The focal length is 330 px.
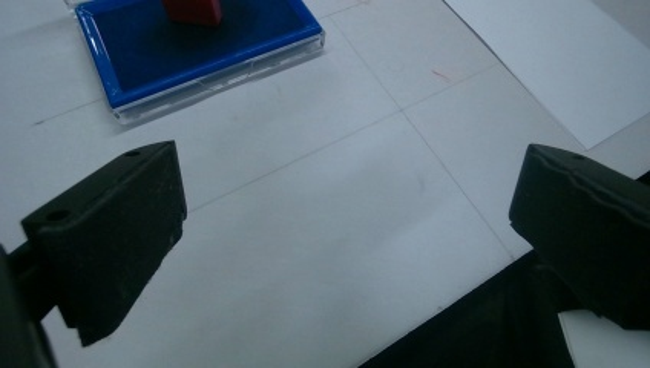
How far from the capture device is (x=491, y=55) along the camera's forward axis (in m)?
0.231

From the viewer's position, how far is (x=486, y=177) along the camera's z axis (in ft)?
0.640

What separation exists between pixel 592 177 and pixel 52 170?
233 millimetres

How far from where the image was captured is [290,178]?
18.7cm

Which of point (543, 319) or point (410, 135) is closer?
point (543, 319)

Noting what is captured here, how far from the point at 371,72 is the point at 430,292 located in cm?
14.0

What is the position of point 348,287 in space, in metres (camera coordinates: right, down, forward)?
(0.012, 0.052, 0.167)

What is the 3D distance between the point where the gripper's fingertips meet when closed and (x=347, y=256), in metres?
0.078

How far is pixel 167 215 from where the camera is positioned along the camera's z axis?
0.080 meters

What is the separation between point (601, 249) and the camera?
65 mm

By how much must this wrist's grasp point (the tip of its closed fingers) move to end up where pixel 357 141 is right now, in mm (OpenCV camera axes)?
(15, -21, 91)

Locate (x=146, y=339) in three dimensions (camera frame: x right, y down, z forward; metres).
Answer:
(-0.082, 0.072, 0.152)

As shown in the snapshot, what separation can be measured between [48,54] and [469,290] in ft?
0.951

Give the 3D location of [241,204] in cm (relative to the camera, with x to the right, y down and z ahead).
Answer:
(-4.5, 1.1, 18.0)

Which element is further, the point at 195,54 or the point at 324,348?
the point at 195,54

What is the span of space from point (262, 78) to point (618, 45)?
0.851ft

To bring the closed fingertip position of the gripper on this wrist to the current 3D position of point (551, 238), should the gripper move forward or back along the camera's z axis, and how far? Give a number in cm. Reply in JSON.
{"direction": "back", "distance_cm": 3.1}

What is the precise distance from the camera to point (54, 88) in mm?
202

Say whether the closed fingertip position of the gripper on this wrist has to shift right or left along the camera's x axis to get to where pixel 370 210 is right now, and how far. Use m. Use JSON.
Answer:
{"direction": "right", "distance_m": 0.020}

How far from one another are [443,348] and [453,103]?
144 mm

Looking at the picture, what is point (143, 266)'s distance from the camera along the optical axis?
7.2cm

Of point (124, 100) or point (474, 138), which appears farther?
point (474, 138)

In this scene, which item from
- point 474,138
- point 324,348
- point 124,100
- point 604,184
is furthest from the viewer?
point 474,138

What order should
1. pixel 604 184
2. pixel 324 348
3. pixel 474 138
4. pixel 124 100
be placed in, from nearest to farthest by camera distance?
pixel 604 184, pixel 324 348, pixel 124 100, pixel 474 138

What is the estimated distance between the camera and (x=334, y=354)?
0.508 ft

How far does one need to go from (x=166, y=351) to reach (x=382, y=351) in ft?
0.327

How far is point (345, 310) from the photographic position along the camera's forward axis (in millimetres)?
162
